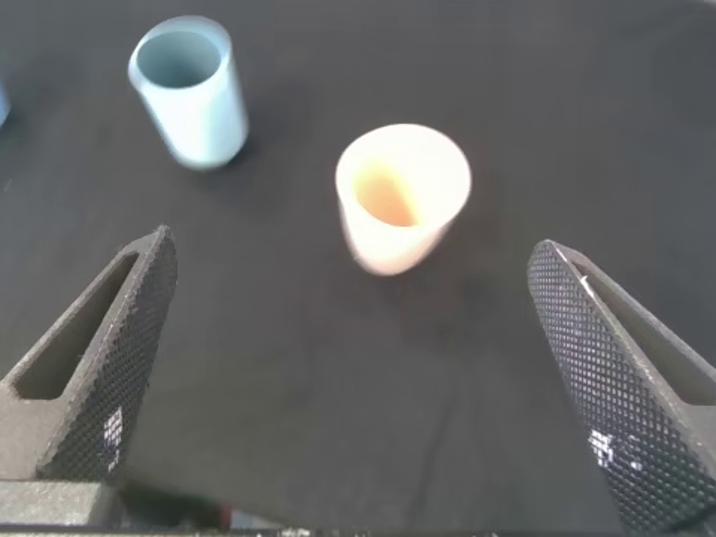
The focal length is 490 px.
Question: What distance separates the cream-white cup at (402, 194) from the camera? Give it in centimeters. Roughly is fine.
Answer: It's about 38 centimeters away.

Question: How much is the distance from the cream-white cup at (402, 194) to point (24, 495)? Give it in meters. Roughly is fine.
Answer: About 0.34 meters, straight-line.

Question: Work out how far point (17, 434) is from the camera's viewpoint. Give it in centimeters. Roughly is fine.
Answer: That's 7 centimeters.

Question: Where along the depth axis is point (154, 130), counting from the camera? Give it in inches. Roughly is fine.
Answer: Somewhere near 17 inches.

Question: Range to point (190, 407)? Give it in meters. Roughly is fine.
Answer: Around 0.35 meters.

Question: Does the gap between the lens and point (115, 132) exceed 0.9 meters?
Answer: no

